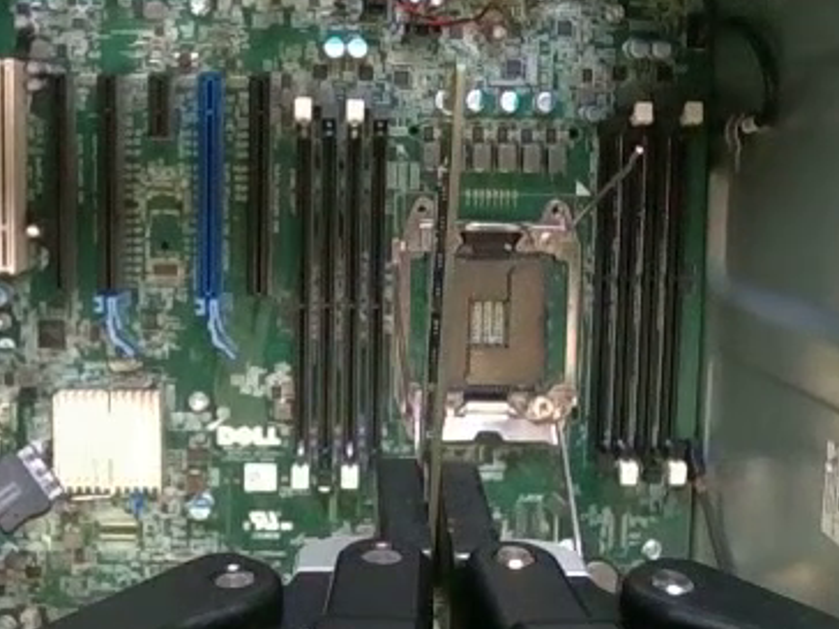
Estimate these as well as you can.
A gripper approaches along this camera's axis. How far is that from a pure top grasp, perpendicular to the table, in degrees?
around 11 degrees
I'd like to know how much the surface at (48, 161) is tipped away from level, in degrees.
around 3 degrees
